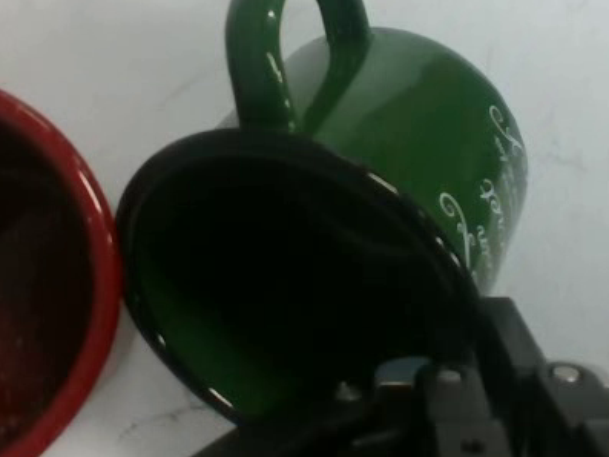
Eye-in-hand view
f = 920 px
Looking at this photo, is the point at x=404, y=227 farther from the camera than the point at x=287, y=313? Reply YES or NO.
NO.

Looking at this photo, is the point at x=279, y=108 farther from the camera than the point at x=57, y=155? Reply YES or NO.
NO.

Looking at this photo, is the point at x=52, y=55 farther from the camera than the point at x=345, y=448? Reply YES or NO.
YES.

What's the length of the vector from the point at x=57, y=155 to the point at x=591, y=26?
Around 18.5 centimetres, point to point.

Along the viewing direction, how far away is the point at x=591, y=26?
Somewhere near 30.2 centimetres.

how far is it the point at x=404, y=227 to the point at x=287, y=313
approx 7.4 centimetres

